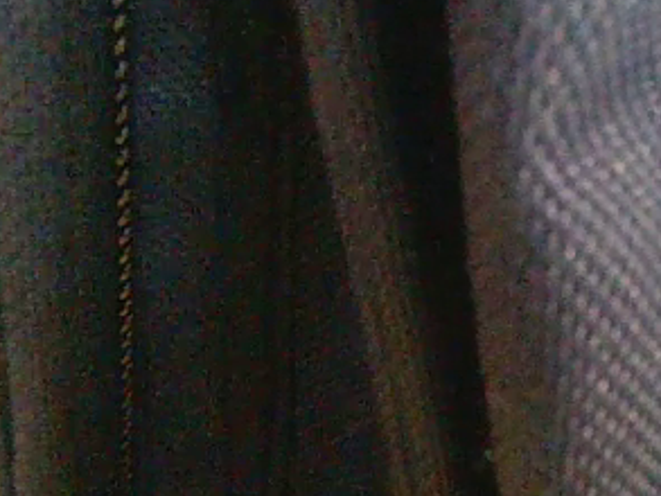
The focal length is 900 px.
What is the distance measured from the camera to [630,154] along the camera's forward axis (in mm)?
60

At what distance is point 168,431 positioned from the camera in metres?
0.107

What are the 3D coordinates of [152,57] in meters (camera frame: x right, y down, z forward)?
(-0.018, -0.019, 0.097)

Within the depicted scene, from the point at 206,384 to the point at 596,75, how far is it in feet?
0.207

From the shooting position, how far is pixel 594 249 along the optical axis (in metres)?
0.059

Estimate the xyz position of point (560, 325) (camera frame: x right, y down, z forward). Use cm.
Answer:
(1.6, 0.5, 5.9)

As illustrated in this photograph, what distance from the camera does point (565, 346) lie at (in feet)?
0.194

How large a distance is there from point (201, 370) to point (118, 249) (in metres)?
0.016

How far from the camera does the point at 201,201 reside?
0.331 feet

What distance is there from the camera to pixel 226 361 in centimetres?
10.4

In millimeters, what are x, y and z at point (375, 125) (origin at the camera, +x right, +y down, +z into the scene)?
(4, -10, 73)

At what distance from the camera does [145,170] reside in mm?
100

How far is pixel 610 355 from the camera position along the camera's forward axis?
5.9 cm

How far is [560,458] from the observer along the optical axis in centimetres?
6.1
